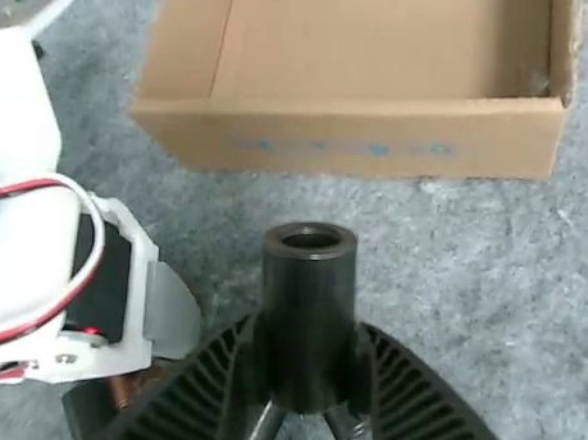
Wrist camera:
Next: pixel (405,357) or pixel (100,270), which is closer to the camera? Pixel (405,357)
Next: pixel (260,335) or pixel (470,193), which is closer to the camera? Pixel (260,335)
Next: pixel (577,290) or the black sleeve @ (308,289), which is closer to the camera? The black sleeve @ (308,289)
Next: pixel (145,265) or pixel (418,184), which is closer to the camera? Pixel (145,265)
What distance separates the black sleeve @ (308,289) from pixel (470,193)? 12.5 cm
